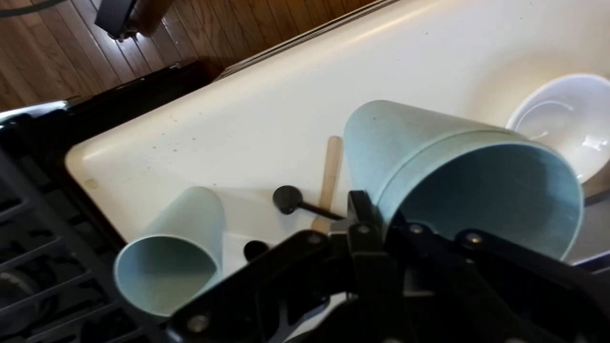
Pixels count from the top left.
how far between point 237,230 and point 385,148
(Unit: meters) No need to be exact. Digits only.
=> 0.32
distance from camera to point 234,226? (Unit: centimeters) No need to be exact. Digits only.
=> 44
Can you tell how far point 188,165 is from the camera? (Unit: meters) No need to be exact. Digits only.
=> 0.40
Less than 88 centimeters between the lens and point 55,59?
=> no
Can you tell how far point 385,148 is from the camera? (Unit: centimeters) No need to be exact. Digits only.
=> 17
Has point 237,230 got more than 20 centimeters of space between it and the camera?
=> yes
